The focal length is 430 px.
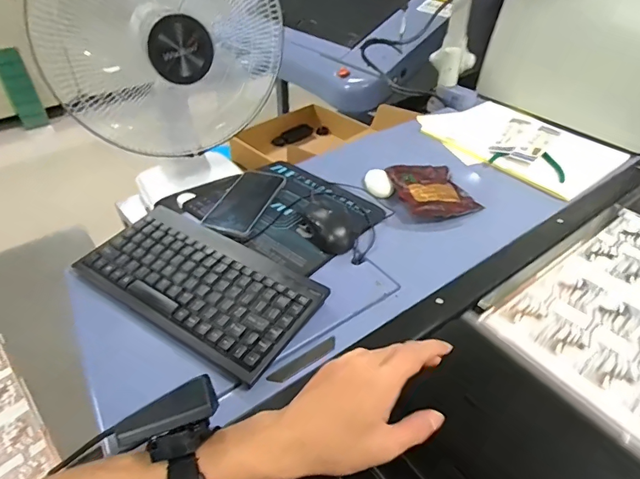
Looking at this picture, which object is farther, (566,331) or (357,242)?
(357,242)

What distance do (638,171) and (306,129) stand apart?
3.174 feet

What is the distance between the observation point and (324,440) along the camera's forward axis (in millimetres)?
313

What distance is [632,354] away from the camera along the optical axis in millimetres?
473

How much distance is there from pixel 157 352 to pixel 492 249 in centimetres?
45.6

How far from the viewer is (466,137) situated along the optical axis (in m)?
0.864

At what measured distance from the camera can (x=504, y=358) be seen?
1.517ft

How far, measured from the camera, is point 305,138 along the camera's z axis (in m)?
1.486

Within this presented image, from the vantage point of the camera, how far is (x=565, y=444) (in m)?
0.414

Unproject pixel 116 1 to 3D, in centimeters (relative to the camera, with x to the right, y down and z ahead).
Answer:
(-43.8, -51.3, 92.1)

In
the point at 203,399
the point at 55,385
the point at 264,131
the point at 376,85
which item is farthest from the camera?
the point at 376,85

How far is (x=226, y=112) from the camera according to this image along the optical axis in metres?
1.040

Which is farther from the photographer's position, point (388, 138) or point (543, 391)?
point (388, 138)

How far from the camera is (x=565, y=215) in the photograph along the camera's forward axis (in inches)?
26.46

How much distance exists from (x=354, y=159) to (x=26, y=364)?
774mm

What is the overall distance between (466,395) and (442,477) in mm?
84

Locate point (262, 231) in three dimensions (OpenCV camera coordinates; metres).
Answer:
(-0.083, -0.012, 0.623)

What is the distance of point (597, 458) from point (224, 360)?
36.7 cm

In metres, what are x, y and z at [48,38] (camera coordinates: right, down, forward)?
(-0.534, -0.395, 0.841)

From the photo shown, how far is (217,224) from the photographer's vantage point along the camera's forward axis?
2.047 ft

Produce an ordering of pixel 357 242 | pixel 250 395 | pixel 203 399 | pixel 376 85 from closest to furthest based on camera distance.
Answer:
pixel 203 399
pixel 250 395
pixel 357 242
pixel 376 85

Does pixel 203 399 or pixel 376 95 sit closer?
pixel 203 399

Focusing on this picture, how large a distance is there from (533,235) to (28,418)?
84.4 cm
